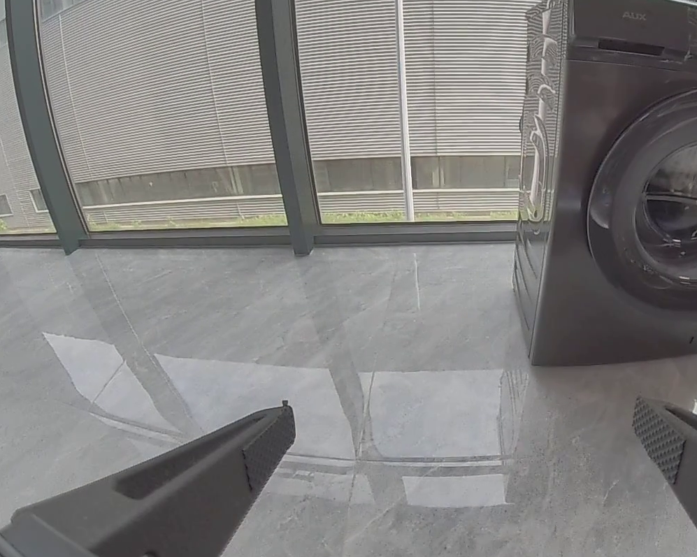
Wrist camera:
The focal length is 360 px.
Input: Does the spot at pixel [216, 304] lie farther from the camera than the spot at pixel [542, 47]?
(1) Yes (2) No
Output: (1) Yes
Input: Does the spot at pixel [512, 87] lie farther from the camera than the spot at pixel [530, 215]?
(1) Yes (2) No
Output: (1) Yes
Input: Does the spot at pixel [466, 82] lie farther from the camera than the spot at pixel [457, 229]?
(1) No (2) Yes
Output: (1) No
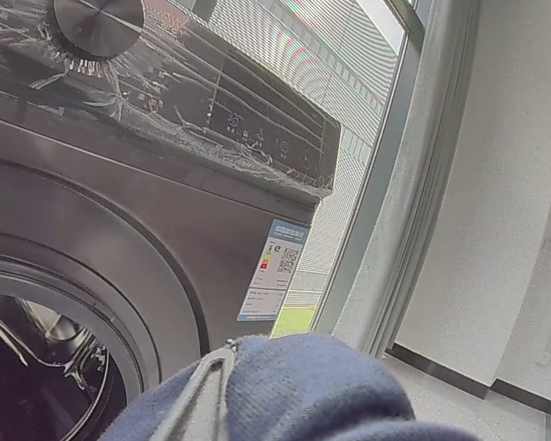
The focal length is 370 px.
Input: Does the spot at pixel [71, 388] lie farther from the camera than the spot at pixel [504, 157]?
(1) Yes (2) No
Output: (2) No
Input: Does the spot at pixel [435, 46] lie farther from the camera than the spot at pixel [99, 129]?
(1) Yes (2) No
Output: (1) Yes
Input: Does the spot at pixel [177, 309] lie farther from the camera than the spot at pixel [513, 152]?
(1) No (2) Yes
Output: (1) No
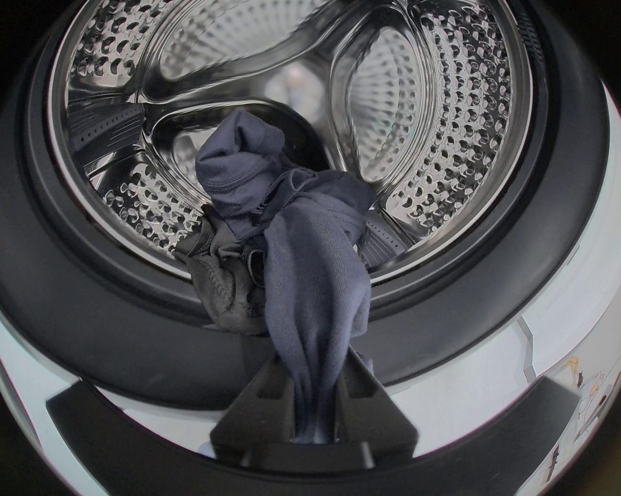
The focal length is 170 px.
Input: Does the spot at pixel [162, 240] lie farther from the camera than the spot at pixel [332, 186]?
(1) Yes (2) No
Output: (1) Yes
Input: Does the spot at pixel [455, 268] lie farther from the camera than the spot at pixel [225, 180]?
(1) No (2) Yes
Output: (2) Yes
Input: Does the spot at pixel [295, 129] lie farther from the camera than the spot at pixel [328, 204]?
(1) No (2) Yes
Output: (2) Yes
